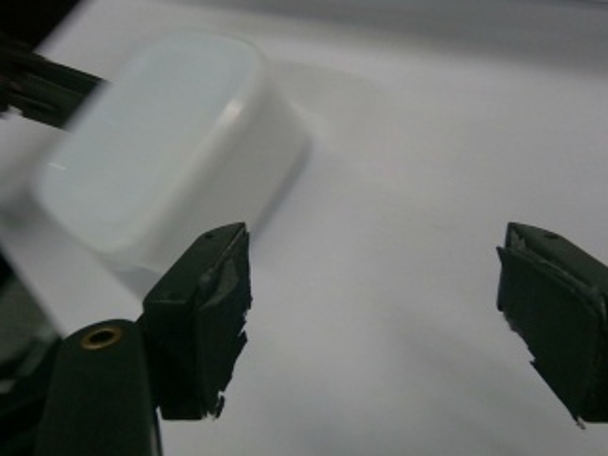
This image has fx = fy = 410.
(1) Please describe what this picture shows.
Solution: The picture shows a blurry white container with rounded corners resting on a pale surface, with the dark, worn fingers of a gripper visible at the left and right.
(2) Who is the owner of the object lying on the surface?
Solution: The photo cannot reveal that.
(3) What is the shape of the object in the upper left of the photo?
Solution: It is roughly rectangular with rounded corners.
(4) How far off is the container seen at (x=154, y=143) from whoever took this picture? Measure in inches. No need to be exact.
Solution: ~8 inches
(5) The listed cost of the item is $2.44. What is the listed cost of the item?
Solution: The listed cost of the item is $2.44.
